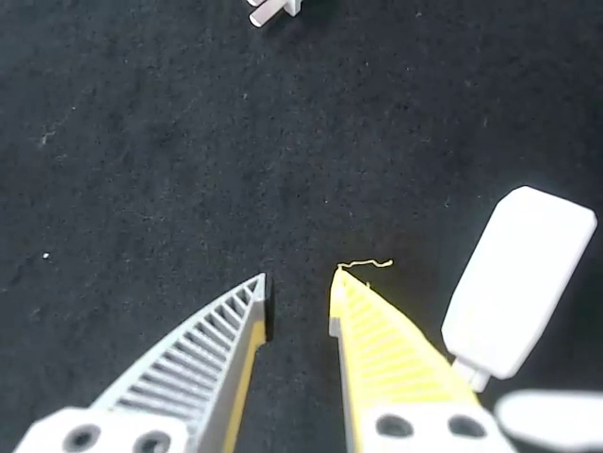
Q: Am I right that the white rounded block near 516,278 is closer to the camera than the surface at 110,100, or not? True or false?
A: true
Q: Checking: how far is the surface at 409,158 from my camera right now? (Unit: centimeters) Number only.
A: 15.0
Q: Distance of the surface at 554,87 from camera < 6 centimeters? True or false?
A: false
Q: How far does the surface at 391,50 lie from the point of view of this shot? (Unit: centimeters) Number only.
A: 15.9
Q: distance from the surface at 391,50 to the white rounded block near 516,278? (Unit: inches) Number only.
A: 3.7
